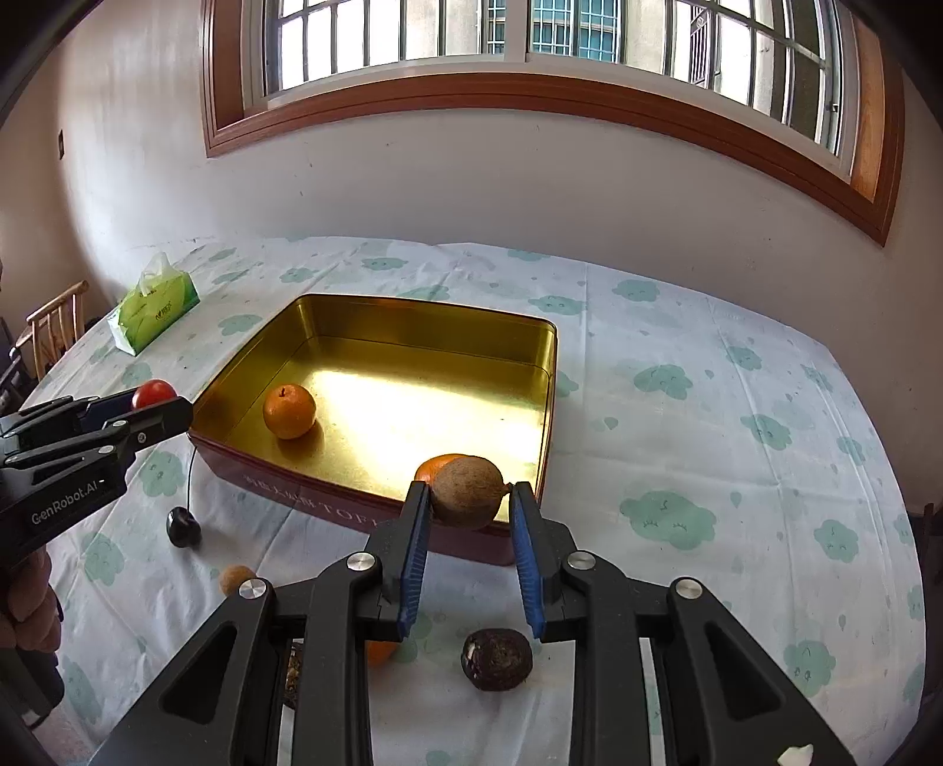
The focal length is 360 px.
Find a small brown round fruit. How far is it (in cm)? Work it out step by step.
Pixel: (470, 488)
Endpoints: (450, 525), (483, 458)
Size in pixels = sqrt((483 - 450)**2 + (525 - 458)**2) = 75 px
True size ~ 2.4 cm
Depth = focal length * true size / size in pixels = 360 * 2.4 / 75 = 11.5 cm
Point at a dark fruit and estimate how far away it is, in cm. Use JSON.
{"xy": [495, 655], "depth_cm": 13.4}
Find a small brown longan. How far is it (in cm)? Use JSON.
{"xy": [234, 575], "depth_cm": 15.0}
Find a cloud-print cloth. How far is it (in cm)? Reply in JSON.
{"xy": [715, 448], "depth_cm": 24.6}
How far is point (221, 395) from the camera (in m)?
0.23
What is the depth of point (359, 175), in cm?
59.1
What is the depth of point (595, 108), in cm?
39.9
